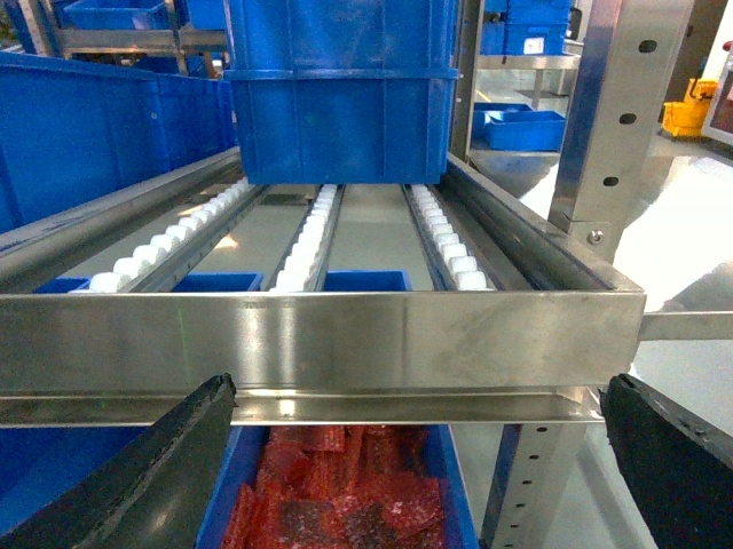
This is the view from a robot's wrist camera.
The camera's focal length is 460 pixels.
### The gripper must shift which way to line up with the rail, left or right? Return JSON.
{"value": "left"}

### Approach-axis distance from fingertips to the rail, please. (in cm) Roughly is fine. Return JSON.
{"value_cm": 15}

